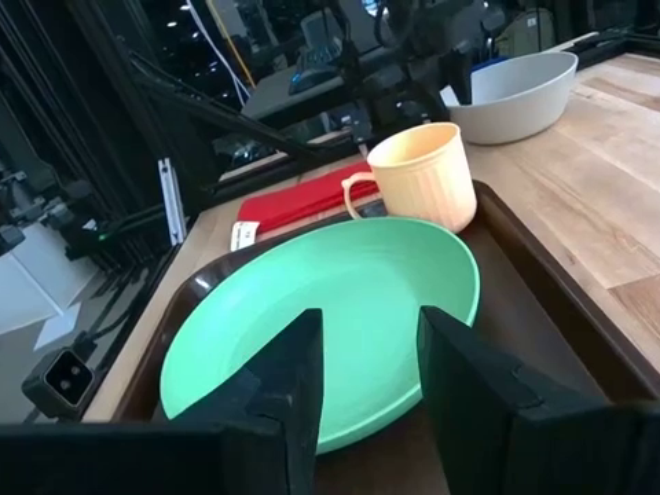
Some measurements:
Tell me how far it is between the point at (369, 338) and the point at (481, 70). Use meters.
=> About 0.488 m
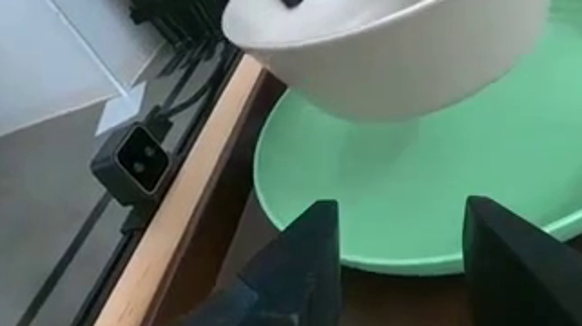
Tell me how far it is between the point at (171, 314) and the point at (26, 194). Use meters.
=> About 2.730 m
